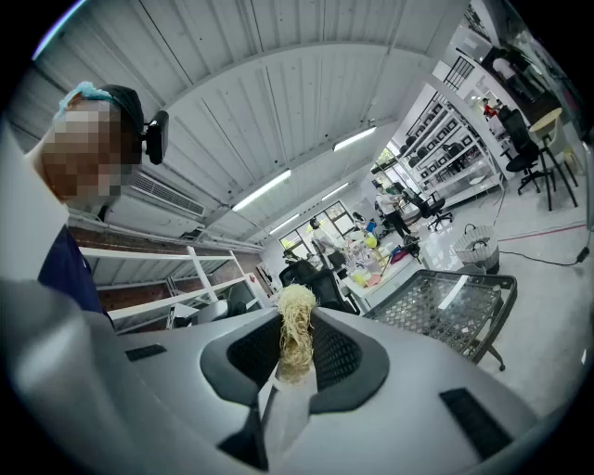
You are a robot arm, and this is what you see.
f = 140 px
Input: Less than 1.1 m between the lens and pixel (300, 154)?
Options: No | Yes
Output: No
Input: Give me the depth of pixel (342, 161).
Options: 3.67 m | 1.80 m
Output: 3.67 m
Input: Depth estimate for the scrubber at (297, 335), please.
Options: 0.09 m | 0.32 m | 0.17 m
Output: 0.09 m
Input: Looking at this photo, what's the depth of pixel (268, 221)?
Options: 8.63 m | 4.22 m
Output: 4.22 m
